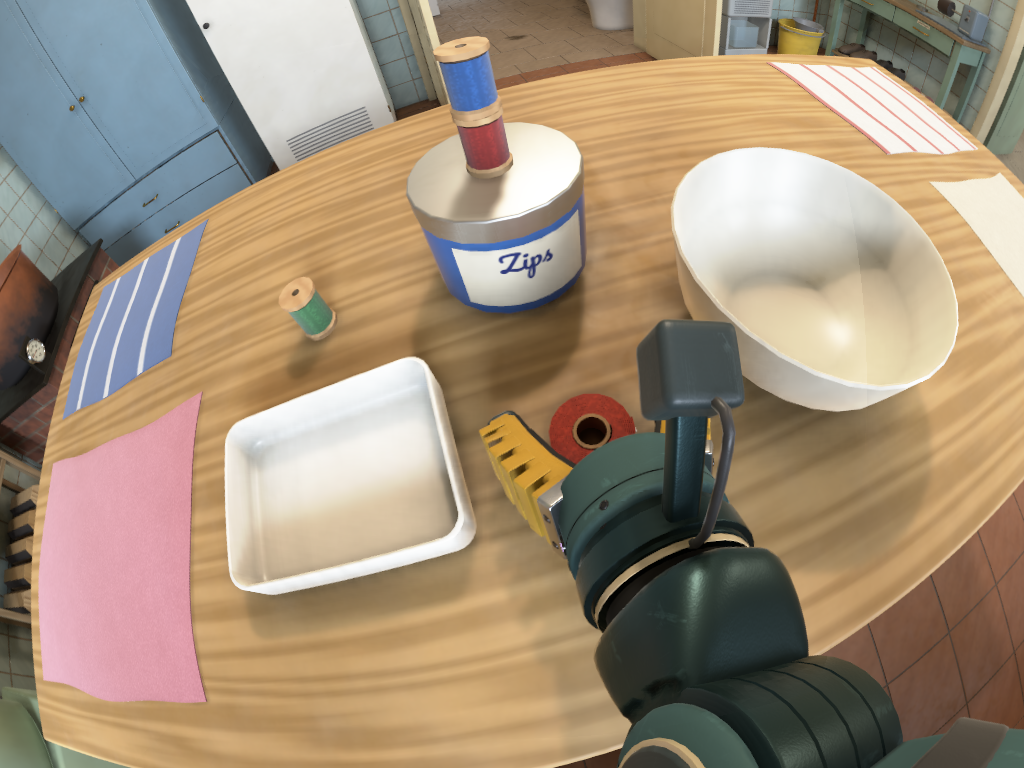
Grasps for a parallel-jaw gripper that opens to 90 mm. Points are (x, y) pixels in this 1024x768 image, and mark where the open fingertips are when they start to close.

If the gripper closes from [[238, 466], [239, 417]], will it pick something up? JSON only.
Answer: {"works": false, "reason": "finger_hits_object"}

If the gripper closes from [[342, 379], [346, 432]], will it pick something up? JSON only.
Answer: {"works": true}

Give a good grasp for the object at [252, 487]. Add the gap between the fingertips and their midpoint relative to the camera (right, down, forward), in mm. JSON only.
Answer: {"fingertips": [[318, 384], [342, 441]], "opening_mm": 54, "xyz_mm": [-129, 20, 301]}

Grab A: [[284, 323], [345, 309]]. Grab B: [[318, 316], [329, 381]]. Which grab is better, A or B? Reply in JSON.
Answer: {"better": "A", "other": "finger_hits_object"}

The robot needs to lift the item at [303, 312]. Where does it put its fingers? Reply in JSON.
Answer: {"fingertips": [[290, 337], [338, 295]]}

